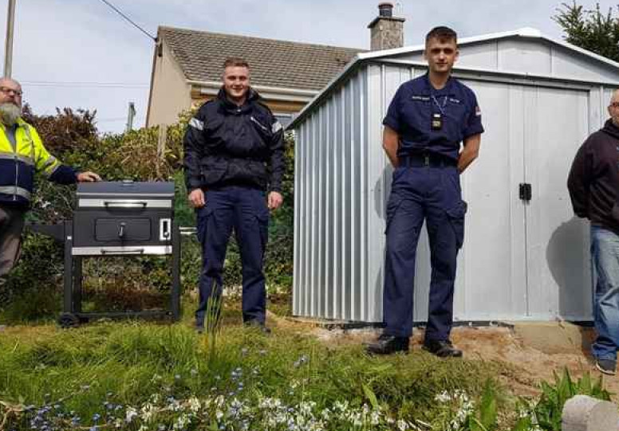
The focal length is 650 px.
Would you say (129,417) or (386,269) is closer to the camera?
(129,417)

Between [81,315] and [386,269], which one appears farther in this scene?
[81,315]

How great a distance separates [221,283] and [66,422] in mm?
1999

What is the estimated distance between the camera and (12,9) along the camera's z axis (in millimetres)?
15135

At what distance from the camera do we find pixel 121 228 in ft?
15.3

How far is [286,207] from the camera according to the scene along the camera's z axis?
28.4 feet

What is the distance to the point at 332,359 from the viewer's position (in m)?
3.36

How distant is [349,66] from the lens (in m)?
5.07

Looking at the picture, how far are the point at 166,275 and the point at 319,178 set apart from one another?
2230 mm

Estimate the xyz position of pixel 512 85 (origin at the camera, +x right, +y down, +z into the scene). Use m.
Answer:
(1.66, -1.06, 5.26)

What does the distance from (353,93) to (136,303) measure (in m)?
3.08

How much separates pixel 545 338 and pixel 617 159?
1.42 m

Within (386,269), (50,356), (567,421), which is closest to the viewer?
(567,421)

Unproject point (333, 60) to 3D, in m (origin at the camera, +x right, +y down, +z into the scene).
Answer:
(0.67, -4.28, 17.86)

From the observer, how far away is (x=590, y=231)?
4.59 meters

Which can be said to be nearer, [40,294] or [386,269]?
[386,269]

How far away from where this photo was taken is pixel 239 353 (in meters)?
3.08

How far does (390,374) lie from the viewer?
10.1ft

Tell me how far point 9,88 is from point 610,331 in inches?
176

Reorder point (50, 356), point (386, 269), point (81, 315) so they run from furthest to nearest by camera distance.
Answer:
point (81, 315) > point (386, 269) > point (50, 356)

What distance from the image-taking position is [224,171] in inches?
169

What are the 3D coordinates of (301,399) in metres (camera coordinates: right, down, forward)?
(-0.03, 0.76, 2.72)

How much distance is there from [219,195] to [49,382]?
1.82 metres
